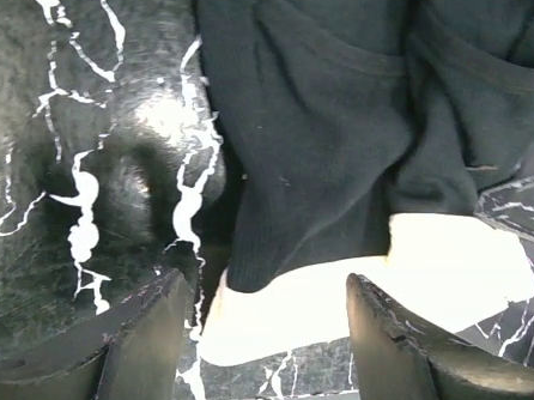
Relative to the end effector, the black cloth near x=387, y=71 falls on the right.
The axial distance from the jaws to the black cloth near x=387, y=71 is 2.8 in.
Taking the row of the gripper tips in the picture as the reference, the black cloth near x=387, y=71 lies above it.
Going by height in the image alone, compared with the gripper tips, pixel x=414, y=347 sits lower.
